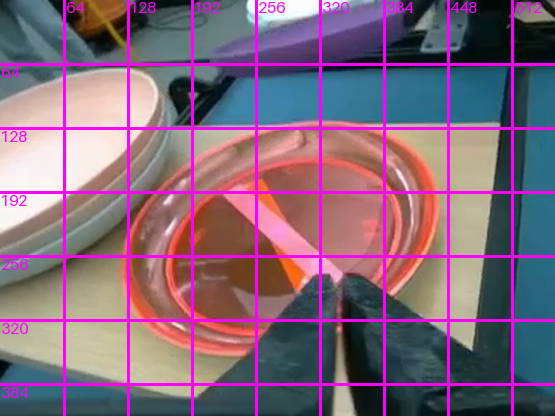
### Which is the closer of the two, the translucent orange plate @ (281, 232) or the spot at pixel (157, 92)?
the translucent orange plate @ (281, 232)

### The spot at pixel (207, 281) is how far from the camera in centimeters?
approx. 23.5 centimetres

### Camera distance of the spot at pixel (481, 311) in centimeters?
approx. 15.3 centimetres

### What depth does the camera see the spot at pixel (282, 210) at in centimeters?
approx. 25.8 centimetres

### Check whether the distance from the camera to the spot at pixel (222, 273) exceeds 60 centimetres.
no

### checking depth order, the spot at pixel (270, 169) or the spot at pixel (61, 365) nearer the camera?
the spot at pixel (61, 365)

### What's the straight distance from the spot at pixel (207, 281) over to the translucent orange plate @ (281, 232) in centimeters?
approx. 4.3 centimetres

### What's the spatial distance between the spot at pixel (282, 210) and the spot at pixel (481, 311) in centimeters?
approx. 12.6 centimetres

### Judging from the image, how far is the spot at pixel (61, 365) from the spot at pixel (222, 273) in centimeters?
approx. 8.4 centimetres

